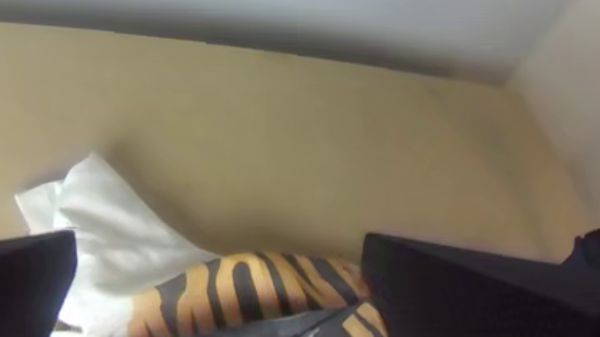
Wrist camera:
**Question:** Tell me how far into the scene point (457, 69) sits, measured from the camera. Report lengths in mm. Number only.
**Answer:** 1183

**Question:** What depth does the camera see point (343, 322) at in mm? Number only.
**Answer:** 407

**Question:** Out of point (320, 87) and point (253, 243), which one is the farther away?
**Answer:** point (320, 87)

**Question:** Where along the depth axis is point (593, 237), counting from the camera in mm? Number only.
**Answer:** 334

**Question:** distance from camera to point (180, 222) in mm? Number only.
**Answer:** 459

